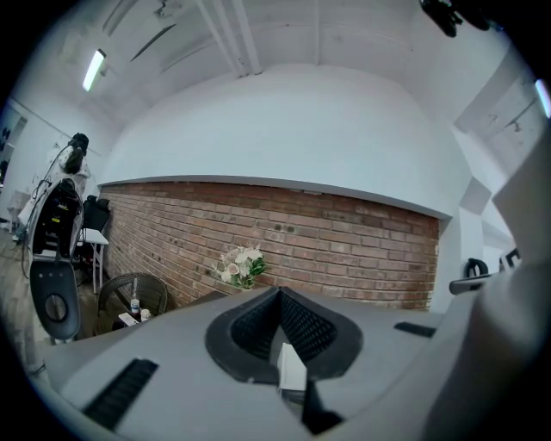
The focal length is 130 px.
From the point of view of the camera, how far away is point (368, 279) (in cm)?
58.9

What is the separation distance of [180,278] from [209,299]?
386 millimetres

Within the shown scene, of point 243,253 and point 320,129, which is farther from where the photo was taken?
point 320,129

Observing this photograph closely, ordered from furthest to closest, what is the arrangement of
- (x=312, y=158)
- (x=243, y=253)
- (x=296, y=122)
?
1. (x=296, y=122)
2. (x=312, y=158)
3. (x=243, y=253)

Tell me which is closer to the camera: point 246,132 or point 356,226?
point 356,226

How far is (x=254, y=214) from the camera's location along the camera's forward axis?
0.761 m

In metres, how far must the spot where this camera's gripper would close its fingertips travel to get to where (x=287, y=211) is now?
0.635

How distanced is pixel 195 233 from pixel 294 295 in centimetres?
91.6

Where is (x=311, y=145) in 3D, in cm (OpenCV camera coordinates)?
(18.6, -41.5, 63.6)

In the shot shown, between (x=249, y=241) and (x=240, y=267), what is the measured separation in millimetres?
276

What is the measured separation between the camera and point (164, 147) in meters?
0.886

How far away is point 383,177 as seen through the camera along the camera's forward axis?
1.786ft

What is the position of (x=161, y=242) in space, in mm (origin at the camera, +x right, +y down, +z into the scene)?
(-937, 173, 843)

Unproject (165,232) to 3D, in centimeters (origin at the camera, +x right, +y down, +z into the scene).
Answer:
(-89.1, 8.8, 85.3)

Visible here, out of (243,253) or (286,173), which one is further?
(286,173)

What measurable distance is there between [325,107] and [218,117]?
80.5cm

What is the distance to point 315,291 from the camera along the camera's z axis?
624 millimetres

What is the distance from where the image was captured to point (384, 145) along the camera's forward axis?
570 millimetres

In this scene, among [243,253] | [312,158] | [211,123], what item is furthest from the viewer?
[211,123]

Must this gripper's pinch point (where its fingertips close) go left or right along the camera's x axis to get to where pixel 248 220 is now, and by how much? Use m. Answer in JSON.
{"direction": "left", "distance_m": 0.178}

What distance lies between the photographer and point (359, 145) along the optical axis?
0.593m

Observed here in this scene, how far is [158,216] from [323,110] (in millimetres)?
1515

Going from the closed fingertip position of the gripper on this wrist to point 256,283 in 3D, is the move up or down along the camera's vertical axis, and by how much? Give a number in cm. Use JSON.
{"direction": "down", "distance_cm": 29.7}

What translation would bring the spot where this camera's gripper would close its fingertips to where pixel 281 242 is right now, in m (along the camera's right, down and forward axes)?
(0.019, 0.063, 0.595)

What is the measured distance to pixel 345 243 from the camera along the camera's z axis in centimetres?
65.0

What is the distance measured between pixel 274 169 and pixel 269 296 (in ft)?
2.104

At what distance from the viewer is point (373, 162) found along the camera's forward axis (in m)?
0.566
